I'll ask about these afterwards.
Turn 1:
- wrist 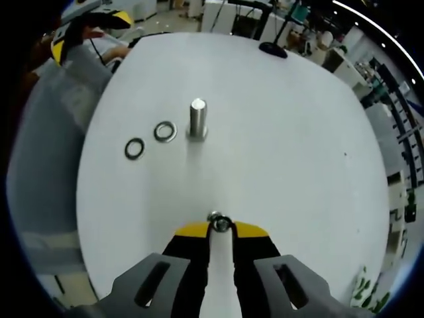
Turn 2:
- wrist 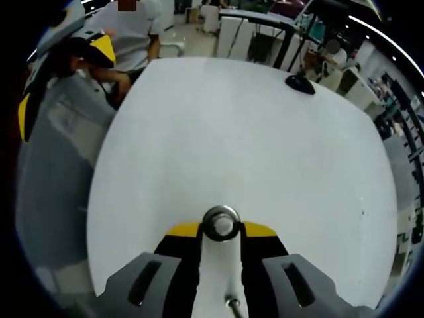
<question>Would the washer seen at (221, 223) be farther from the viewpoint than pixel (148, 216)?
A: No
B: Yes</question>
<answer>A</answer>
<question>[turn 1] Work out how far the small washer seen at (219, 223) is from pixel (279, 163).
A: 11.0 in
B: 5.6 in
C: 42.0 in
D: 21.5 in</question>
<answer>B</answer>
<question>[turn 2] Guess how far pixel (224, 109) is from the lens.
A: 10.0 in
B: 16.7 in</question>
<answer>A</answer>
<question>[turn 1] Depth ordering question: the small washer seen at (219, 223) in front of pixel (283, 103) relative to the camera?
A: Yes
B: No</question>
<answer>A</answer>
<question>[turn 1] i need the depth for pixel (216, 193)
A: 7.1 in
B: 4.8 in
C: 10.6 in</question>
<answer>A</answer>
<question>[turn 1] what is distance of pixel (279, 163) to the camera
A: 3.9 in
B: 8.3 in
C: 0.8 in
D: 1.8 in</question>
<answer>B</answer>
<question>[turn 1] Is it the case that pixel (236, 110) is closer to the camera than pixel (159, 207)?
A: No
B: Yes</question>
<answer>A</answer>
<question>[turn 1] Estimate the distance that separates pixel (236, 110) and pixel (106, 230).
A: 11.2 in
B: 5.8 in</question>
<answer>A</answer>
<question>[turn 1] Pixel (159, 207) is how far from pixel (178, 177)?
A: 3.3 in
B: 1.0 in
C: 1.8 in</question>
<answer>C</answer>
